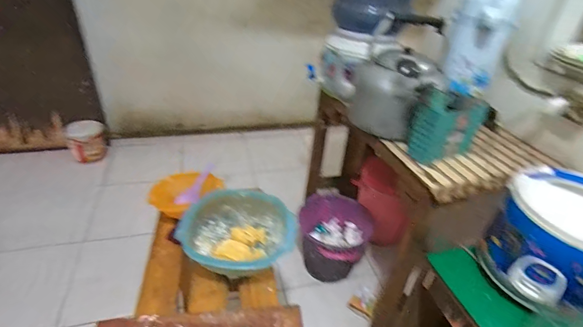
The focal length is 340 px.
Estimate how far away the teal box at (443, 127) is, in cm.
87.4
